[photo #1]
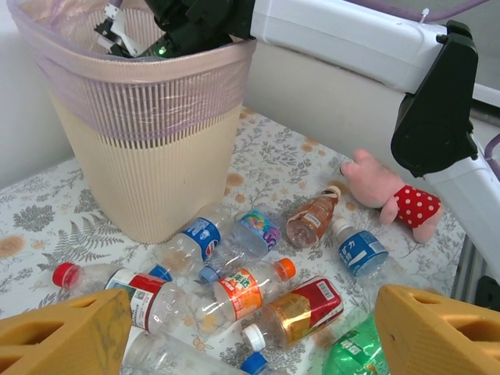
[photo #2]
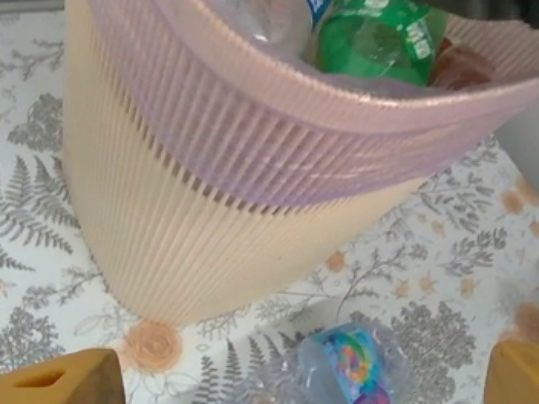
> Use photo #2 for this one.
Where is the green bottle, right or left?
right
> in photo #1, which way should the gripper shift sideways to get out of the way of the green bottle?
left
